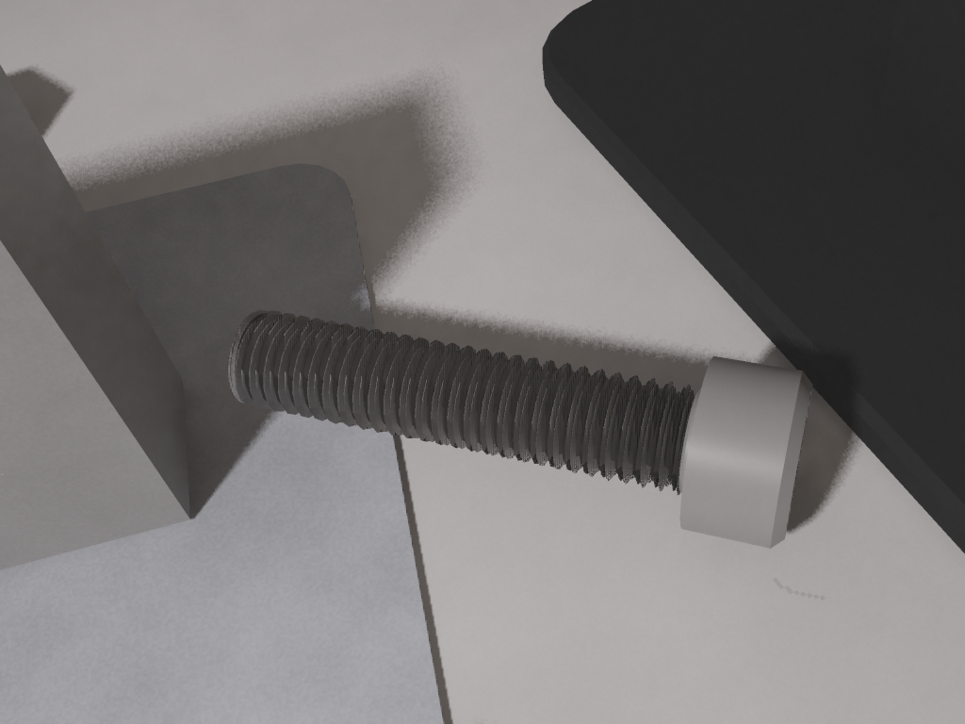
(1) Estimate depth: the bolt at column 547, row 413.
Solution: 0.191 meters
(2) Need depth of the surface at column 217, row 647 from the camera.
Solution: 0.195 meters
(3) Now determine: the surface at column 796, row 419 or the surface at column 851, row 1, which is farther from the camera?
Solution: The surface at column 851, row 1
(4) How far is the surface at column 580, row 353 from where the picture was taken?
Solution: 0.228 meters
(5) What is the true 3D distance from the surface at column 217, row 647 to the bolt at column 547, row 413?
Solution: 0.073 meters
(6) Check: the surface at column 739, row 424 nearer than 0.4 meters to camera?
Solution: Yes
(7) Tell me the distance from the viewpoint to the surface at column 820, row 314.
Solution: 0.214 meters
(8) How far is the surface at column 718, row 518 from me, looking through this camera?
Solution: 0.178 meters
